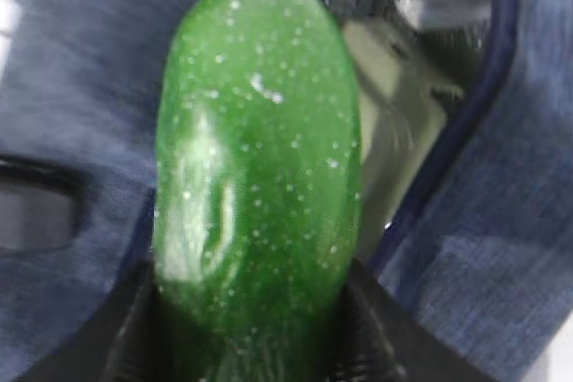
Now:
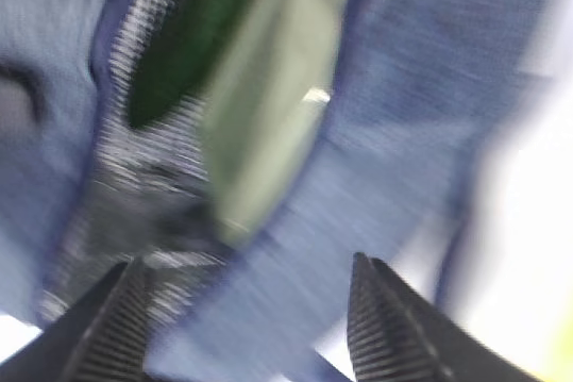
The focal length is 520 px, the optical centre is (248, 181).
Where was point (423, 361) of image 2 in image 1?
on the gripper
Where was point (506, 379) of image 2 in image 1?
on the gripper
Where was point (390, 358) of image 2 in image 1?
on the gripper
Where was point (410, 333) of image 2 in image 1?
on the gripper
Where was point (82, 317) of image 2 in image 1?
on the gripper
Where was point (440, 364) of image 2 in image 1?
on the gripper
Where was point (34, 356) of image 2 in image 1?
on the gripper
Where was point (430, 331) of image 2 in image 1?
on the gripper
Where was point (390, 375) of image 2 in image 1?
on the gripper
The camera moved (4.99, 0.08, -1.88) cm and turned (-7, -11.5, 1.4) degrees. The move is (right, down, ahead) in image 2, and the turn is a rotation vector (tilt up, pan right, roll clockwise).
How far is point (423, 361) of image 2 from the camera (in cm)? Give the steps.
Match in image 1: it moves with the camera, so can't triangulate
Depth by eye ~ 7.7 cm
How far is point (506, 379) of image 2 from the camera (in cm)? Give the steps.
Match in image 1: it moves with the camera, so can't triangulate
Depth by eye ~ 7.2 cm
